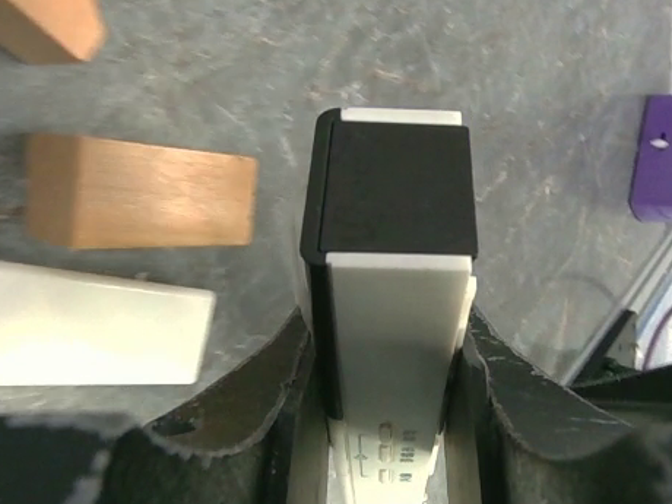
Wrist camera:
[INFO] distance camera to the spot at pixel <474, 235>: 0.08 metres
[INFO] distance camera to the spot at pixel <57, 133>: 0.16 metres
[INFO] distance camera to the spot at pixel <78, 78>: 0.16 metres
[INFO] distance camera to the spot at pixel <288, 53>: 0.21 metres
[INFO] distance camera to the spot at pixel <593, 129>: 0.44 metres
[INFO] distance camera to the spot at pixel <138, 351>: 0.18 metres
